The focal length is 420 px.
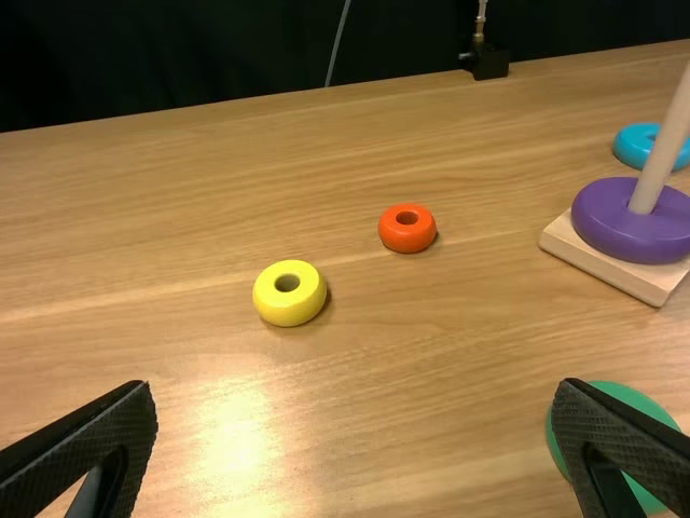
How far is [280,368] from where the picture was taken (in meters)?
0.251

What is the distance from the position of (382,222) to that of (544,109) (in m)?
0.296

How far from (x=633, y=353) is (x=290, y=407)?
19.7 centimetres

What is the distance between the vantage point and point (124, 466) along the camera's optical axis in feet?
0.231

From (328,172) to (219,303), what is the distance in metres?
0.181

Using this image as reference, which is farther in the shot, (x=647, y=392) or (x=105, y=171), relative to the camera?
(x=105, y=171)

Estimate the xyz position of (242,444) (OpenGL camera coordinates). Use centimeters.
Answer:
(-5.6, -9.8, -21.9)

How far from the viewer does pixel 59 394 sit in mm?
249

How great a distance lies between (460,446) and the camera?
209mm

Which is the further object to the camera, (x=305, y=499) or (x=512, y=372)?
(x=512, y=372)

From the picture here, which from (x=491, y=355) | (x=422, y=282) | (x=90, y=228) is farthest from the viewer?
(x=90, y=228)

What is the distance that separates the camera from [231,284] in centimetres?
30.8

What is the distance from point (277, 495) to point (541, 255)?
0.768 ft

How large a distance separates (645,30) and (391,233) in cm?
72.6

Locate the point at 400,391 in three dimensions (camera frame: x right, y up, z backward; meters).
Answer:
(0.029, -0.075, -0.234)

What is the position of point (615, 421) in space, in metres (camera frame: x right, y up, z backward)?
(0.043, -0.026, -0.067)

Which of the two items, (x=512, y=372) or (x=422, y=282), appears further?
(x=422, y=282)

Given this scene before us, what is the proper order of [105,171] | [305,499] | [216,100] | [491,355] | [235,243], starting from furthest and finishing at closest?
1. [216,100]
2. [105,171]
3. [235,243]
4. [491,355]
5. [305,499]

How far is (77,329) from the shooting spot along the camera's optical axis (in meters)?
0.286

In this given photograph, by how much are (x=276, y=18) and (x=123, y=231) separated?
46.1cm

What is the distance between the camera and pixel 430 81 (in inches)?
22.29

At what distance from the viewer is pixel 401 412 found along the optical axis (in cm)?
22.4

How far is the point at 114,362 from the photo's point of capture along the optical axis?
0.263 metres
